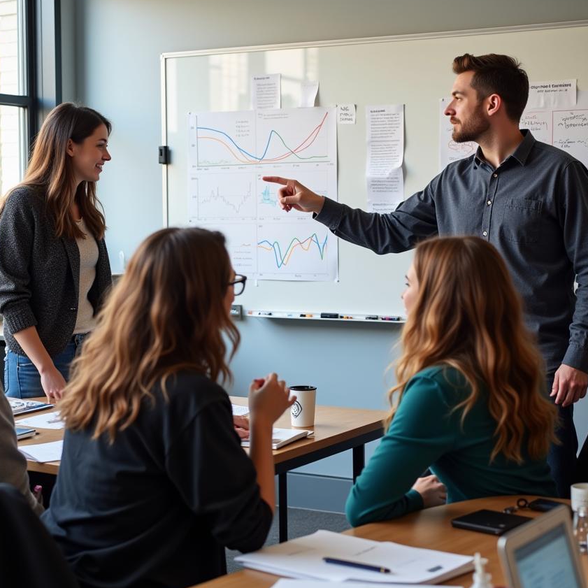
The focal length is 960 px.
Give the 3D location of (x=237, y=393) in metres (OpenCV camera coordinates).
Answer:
(-0.27, 0.47, 4.50)

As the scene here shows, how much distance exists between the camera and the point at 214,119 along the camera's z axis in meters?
4.49

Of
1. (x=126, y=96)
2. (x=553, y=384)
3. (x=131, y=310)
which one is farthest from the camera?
(x=126, y=96)

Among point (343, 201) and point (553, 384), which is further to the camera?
point (343, 201)

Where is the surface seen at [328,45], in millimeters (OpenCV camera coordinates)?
(150, -1086, 4199)

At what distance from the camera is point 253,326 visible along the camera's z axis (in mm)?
4483

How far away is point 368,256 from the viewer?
4.19 m

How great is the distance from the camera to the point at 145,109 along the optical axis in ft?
15.5

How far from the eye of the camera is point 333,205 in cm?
331

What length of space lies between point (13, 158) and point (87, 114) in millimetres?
1978

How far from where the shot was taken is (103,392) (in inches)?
63.9

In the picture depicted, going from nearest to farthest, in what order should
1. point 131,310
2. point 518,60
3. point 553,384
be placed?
point 131,310, point 553,384, point 518,60

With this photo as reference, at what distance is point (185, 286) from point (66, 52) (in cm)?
360

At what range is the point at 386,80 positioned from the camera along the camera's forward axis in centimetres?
409

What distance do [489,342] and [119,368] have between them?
2.28 ft

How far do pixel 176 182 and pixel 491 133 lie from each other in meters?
1.96

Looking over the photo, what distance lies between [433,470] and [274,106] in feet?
8.68

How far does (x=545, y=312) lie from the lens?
9.51ft

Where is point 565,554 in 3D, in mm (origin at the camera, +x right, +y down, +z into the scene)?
(335, 321, 1186)

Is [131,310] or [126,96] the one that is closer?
[131,310]

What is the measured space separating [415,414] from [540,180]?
4.53ft

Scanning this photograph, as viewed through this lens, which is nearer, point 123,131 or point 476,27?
point 476,27

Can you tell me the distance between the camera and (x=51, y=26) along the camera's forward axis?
481 centimetres
